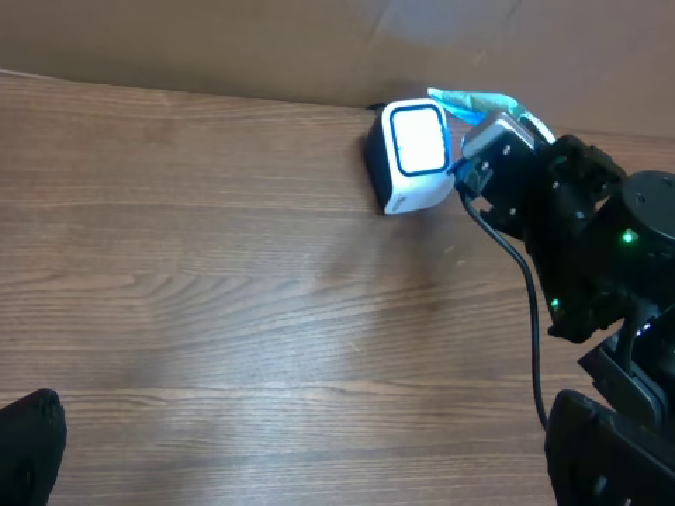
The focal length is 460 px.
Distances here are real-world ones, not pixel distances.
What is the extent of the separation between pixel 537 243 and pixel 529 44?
0.32m

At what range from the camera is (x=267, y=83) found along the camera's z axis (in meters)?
0.60

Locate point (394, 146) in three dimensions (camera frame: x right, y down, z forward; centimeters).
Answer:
(6.7, -12.8, 55.8)

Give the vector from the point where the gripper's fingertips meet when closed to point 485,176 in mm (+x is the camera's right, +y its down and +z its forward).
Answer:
(130, -97, 294)

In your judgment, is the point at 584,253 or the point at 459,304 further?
the point at 459,304

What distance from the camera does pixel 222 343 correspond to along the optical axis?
49.9 centimetres

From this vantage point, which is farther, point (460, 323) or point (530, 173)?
point (460, 323)

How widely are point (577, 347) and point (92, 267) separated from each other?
2.019ft

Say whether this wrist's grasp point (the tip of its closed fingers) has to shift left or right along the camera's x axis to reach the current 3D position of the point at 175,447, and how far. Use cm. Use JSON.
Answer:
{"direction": "left", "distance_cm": 15.7}

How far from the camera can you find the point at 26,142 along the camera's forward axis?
510mm

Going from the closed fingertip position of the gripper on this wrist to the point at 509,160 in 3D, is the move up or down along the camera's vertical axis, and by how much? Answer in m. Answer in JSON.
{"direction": "up", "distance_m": 0.108}

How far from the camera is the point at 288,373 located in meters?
0.51

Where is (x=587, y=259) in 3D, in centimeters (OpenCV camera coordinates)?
(17.4, 0.5, 33.4)

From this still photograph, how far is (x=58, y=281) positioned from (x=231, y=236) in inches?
7.71

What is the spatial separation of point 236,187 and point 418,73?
11.11 inches

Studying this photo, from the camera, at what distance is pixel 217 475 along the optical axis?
45.4 centimetres

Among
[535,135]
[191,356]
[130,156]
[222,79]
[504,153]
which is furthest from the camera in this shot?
[222,79]

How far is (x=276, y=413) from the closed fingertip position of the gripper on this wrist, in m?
0.42

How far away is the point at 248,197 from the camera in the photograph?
22.32 inches

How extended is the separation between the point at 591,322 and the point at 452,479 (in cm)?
27.7

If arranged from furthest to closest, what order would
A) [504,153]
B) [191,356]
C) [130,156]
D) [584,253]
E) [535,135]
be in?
[130,156]
[191,356]
[535,135]
[504,153]
[584,253]

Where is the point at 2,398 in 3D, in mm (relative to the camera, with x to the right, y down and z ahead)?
(-331, 144, 420)

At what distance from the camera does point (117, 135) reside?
0.55 meters

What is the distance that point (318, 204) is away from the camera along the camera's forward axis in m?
0.59

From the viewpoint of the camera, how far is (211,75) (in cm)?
58.1

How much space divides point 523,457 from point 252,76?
1.894 ft

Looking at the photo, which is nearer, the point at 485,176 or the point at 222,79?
the point at 485,176
